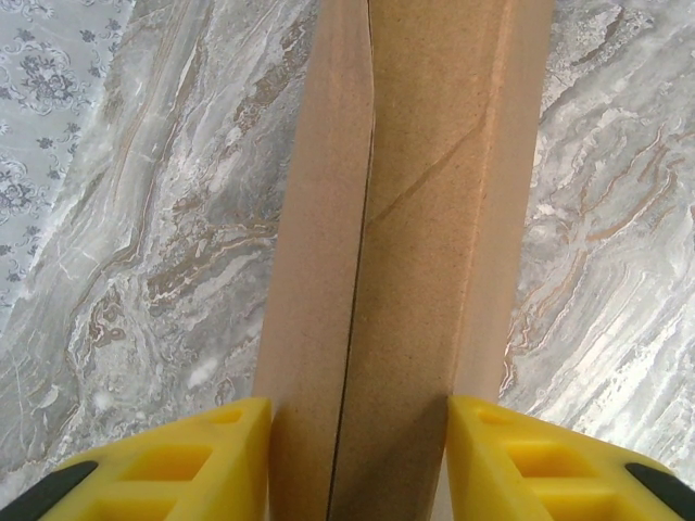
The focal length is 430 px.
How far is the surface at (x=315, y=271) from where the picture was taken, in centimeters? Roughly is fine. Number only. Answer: 10
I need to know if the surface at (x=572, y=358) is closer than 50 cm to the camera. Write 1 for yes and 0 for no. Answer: 1
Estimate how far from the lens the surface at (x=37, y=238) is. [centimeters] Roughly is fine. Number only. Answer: 43
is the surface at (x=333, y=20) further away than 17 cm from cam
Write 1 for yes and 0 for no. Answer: 0
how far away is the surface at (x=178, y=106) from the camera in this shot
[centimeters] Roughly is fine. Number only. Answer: 38
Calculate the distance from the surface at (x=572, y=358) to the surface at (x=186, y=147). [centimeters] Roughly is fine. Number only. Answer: 33
